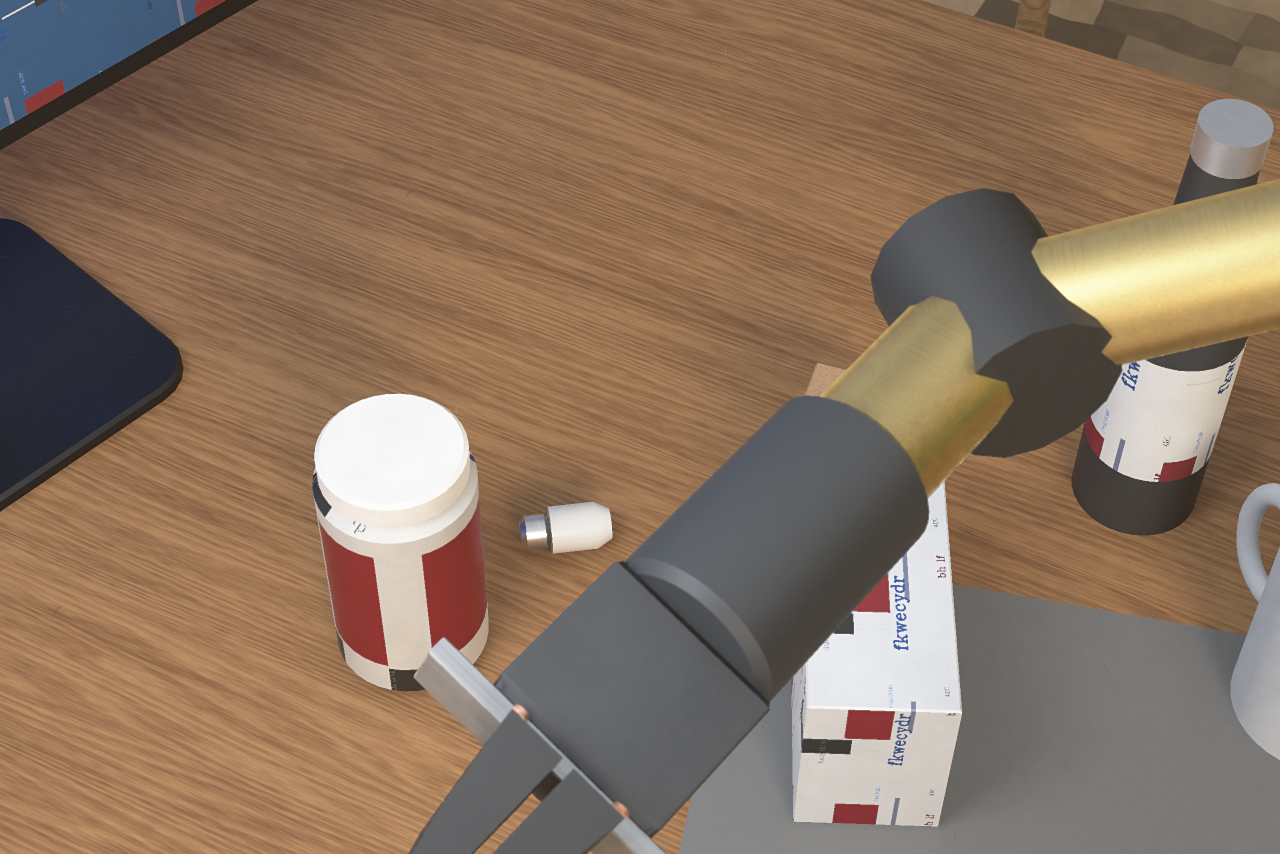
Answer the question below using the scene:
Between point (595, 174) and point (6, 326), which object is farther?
point (595, 174)

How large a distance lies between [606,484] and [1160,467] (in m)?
0.261

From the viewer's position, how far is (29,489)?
3.416 ft

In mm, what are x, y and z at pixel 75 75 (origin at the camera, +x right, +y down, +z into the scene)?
(-268, -167, 1032)

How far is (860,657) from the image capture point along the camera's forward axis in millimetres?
877

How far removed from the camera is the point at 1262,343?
1.116 meters

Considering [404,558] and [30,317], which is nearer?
[404,558]

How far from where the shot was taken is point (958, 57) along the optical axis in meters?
1.266

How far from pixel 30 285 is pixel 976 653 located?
0.518 meters

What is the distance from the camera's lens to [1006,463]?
3.483 feet

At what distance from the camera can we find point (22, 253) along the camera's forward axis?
113.8 cm

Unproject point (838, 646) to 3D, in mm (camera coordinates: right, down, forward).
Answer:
(81, 89, 881)

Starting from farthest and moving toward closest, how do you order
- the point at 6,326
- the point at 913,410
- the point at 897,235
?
1. the point at 6,326
2. the point at 897,235
3. the point at 913,410

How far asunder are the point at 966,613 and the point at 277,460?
1.115 ft

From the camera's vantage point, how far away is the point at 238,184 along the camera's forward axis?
1.189m

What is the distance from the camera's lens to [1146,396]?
964 mm

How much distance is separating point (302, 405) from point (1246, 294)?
1.929 feet

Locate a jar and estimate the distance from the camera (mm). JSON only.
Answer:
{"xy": [400, 536], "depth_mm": 884}
